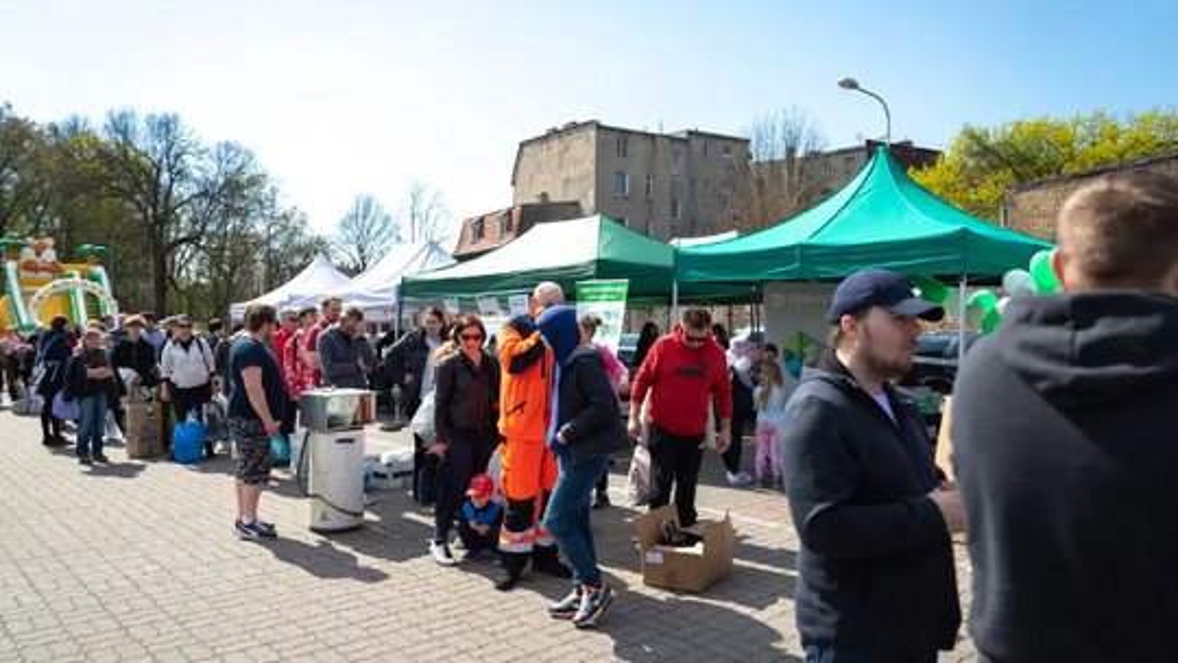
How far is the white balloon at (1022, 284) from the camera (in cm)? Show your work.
Opposite edges: (1001, 282), (1036, 283)
Actual size ≈ 29.8 cm
Size in the image = √((1036 - 1001)² + (283 - 282)²) = 35 px
Focal length ≈ 750 px
Depth = focal length · actual size / size in the image = 750 · 29.8 / 35 = 638.6 cm
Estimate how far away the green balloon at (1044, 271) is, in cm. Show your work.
Opposite edges: (1038, 251), (1047, 293)
Actual size ≈ 33.2 cm
Size in the image = √((1047 - 1038)² + (293 - 251)²) = 43 px
Depth = focal length · actual size / size in the image = 750 · 33.2 / 43 = 579.1 cm
